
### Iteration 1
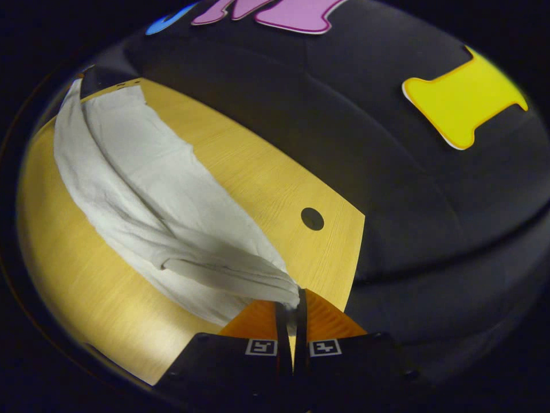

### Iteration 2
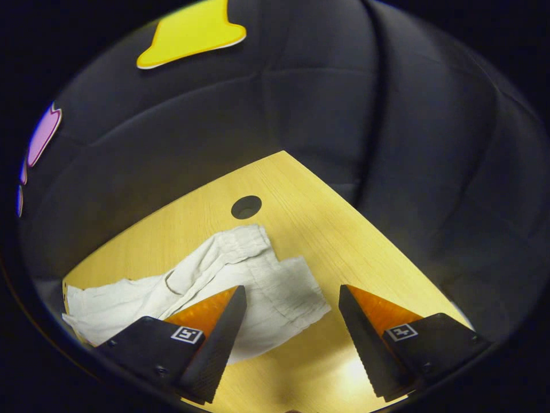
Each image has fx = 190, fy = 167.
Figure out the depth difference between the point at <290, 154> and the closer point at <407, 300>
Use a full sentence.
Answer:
With the point at <407, 300> set to zero depth, the point at <290, 154> sits at 32.8 centimetres.
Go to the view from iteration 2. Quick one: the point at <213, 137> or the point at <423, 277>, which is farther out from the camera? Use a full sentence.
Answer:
Given the point at <423, 277> and the point at <213, 137>, the farther one from the lens is the point at <213, 137>.
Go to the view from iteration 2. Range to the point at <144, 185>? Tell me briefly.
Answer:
The depth at the point at <144, 185> is 34.6 centimetres.
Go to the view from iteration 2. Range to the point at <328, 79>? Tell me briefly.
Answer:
The point at <328, 79> is at a depth of 32.4 centimetres.
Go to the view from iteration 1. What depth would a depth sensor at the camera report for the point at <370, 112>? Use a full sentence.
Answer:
The camera sees the point at <370, 112> at a depth of 27.8 centimetres.
